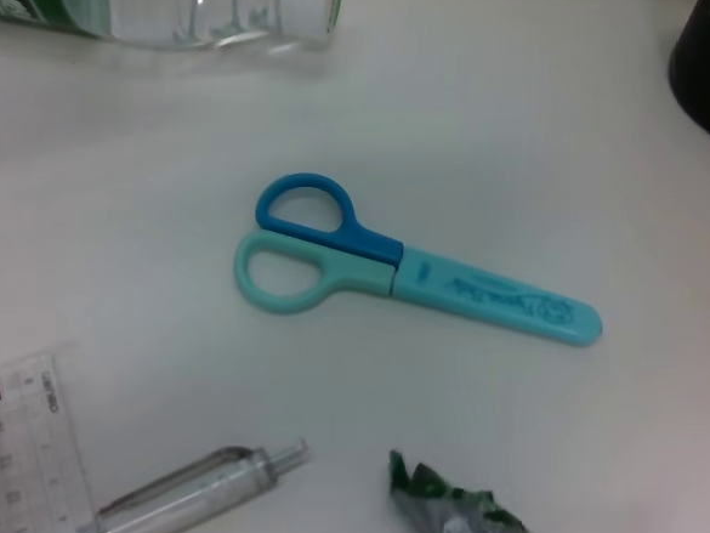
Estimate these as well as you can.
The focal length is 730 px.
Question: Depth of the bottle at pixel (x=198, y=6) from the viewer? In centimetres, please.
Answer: 29.5 cm.

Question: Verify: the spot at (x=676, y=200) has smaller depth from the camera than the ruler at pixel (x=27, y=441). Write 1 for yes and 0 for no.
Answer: 0

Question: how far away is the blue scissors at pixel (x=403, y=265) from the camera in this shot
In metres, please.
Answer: 0.247 m.

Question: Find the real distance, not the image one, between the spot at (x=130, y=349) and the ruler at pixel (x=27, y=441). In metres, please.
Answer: 0.041 m.

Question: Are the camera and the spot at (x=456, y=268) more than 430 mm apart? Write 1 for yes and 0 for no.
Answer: 0

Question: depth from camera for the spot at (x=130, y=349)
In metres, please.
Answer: 0.237 m.

